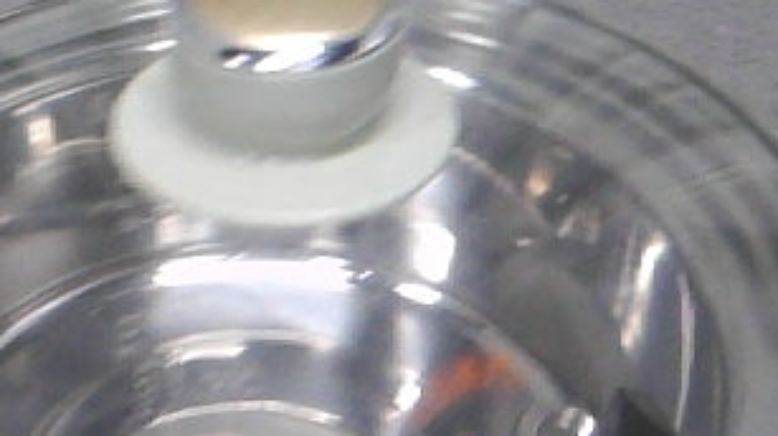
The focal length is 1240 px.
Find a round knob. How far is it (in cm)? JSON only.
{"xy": [290, 31], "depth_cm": 22.6}
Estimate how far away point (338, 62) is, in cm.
22.3
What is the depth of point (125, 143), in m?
0.243
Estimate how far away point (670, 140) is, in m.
0.301
